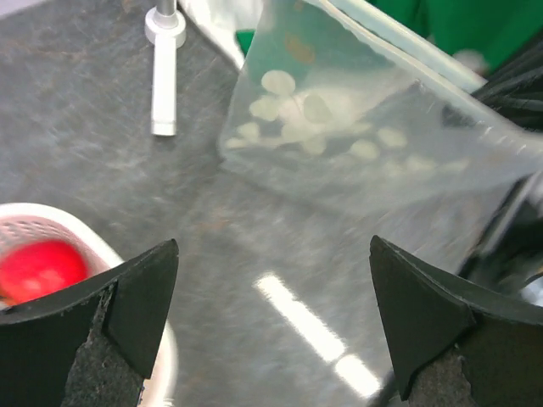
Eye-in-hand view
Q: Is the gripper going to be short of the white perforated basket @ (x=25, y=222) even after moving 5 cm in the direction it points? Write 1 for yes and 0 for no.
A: 1
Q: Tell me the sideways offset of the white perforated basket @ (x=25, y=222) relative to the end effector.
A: left by 22.7 cm
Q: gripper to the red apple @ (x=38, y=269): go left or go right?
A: left
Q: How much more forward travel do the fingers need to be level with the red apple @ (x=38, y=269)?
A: 6.3 cm
